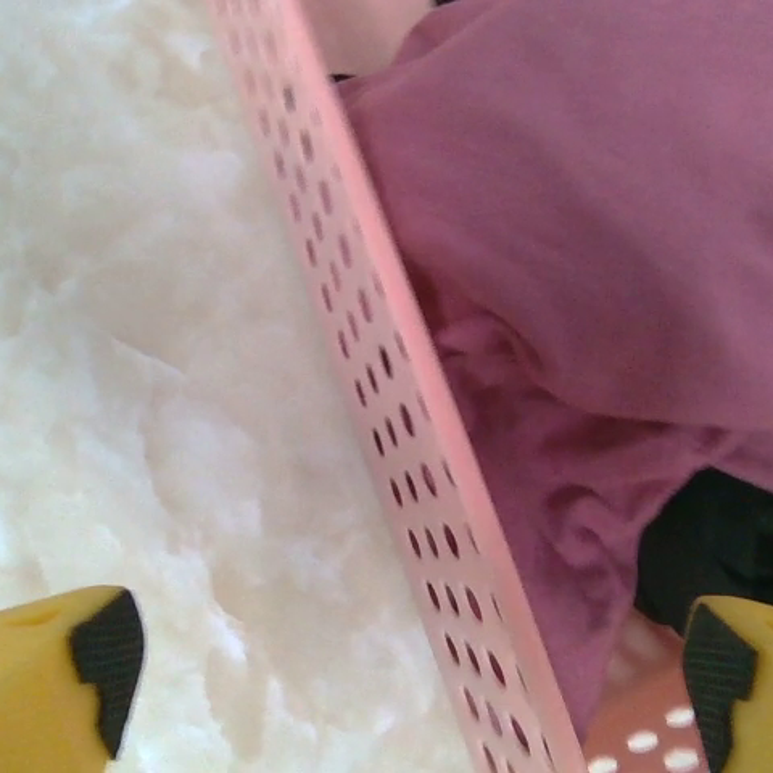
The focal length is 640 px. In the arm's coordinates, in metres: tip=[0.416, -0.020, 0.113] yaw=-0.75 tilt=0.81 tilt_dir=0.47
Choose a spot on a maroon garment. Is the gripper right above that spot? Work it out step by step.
Maroon garment: at (628, 242)
Where the gripper would land: (294, 603)
Error right in the picture ≈ 0.045 m
Error up in the picture ≈ 0.072 m
Picture right, in the arm's axes = (cos(yaw), sin(yaw)) = (cos(-0.75), sin(-0.75)) = (0.732, -0.682)
Picture up, in the arm's axes = (-sin(yaw), cos(yaw)) = (0.682, 0.732)
Move = error right × picture right + error up × picture up = 0.045 × (0.732, -0.682) + 0.072 × (0.682, 0.732) = (0.082, 0.022) m
Target = tip + move = (0.416, -0.020) + (0.082, 0.022) = (0.498, 0.002) m
Distance to move = √(0.082² + 0.022²) = 0.085 m
Lined up (within 0.02 m)? 0.085 ≥ 0.02, so no
